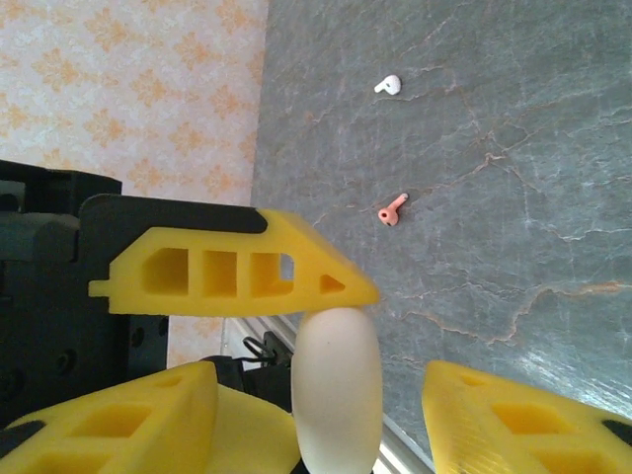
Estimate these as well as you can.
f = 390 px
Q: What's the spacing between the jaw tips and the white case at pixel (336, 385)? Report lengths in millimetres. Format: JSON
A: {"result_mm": 8}
